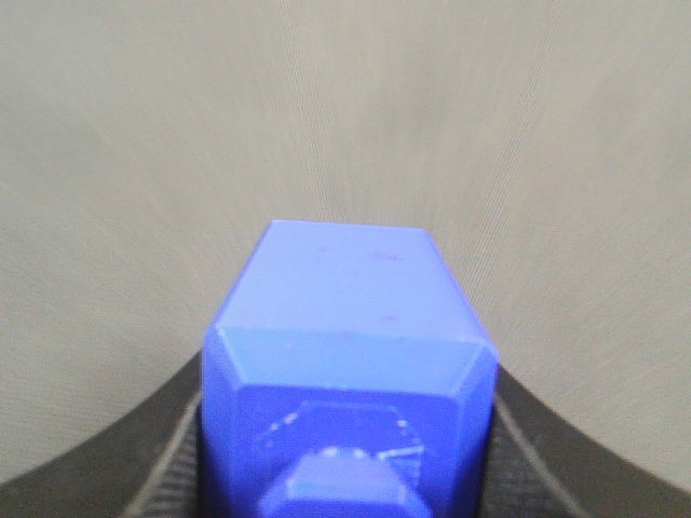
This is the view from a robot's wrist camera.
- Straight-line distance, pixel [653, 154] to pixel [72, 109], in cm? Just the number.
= 33.0
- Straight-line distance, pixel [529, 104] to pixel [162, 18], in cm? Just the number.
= 22.4
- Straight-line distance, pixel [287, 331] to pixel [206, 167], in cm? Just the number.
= 23.0
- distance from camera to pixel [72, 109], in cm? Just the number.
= 30.9
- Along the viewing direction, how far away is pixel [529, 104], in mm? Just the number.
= 312
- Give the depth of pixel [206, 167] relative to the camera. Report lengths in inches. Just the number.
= 11.8
